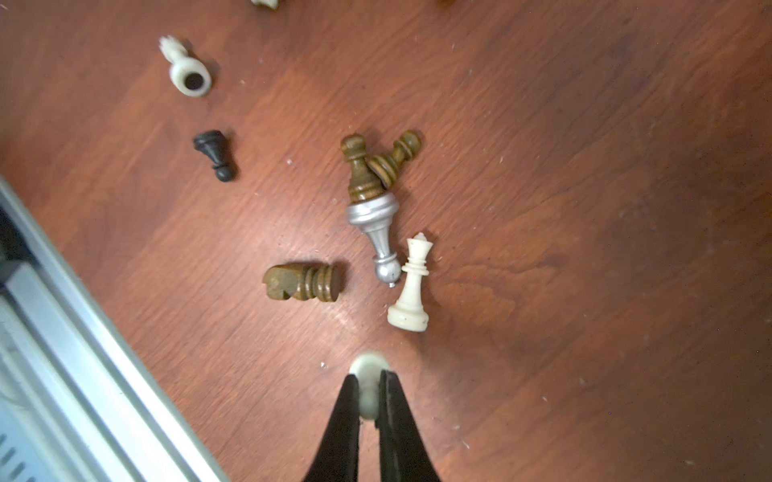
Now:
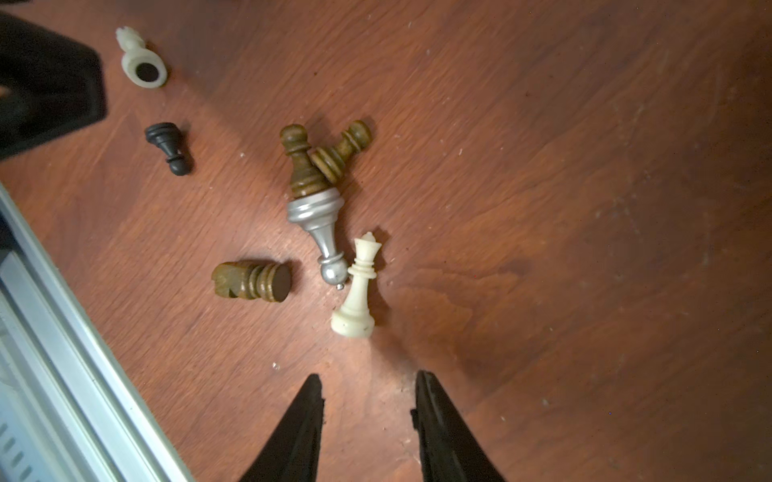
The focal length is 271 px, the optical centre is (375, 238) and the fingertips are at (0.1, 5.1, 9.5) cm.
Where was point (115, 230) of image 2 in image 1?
[148, 237]
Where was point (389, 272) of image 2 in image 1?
[437, 270]
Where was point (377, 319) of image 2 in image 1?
[428, 313]
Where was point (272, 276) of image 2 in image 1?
[330, 276]
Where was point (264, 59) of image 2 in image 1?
[312, 72]
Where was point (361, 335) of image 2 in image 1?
[420, 328]
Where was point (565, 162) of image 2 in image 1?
[593, 169]
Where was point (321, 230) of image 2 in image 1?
[378, 232]
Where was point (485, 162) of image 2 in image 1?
[524, 169]
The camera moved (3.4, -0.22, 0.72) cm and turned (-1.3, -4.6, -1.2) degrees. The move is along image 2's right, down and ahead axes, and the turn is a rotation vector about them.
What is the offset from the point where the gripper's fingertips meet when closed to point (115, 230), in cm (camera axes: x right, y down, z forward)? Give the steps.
In image 1: (148, 237)
Lens distortion: small
Without the rotation = (148, 237) rotated by (1.3, 4.6, 1.2) degrees = (183, 227)
Shift in x = 183 - 115 = 68 px
Pixels from centre = 183 - 375 = -192 px
Depth = (focal length * move right - pixels from centre * move ahead) / shift = (271 * 3.4 - (-192) * 0.72) / 68 = (921.4 - (-138.24)) / 68 = 1059.64 / 68 = 15.6 cm
Right of the camera = (x - centre x) * depth / focal length = (115 - 375) * 15.6 / 271 = -15.0 cm
Down from the camera = (y - centre y) * depth / focal length = (230 - 238) * 15.6 / 271 = -0.5 cm
From the fingertips = (right, down, depth) - fingertips = (-15.0, -0.5, 15.6) - (0.1, 5.1, 9.5) = (-15.1, -5.6, 6.1) cm
If I closed now, would that point be between the fingertips? no
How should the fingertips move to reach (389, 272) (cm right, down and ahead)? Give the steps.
In image 1: (437, 270)
Lens distortion: small
Without the rotation = (437, 270) rotated by (1.3, 4.6, 1.2) degrees = (460, 266)
Shift in x = 460 - 389 = 71 px
Pixels from centre = 460 - 375 = 85 px
Depth = (focal length * move right - pixels from centre * move ahead) / shift = (271 * 3.4 - 85 * 0.72) / 71 = (921.4 - 61.2) / 71 = 860.2 / 71 = 12.1 cm
Right of the camera = (x - centre x) * depth / focal length = (389 - 375) * 12.1 / 271 = 0.6 cm
Down from the camera = (y - centre y) * depth / focal length = (272 - 238) * 12.1 / 271 = 1.5 cm
From the fingertips = (right, down, depth) - fingertips = (0.6, 1.5, 12.1) - (0.1, 5.1, 9.5) = (0.5, -3.6, 2.6) cm
If I closed now, would that point be between the fingertips? no
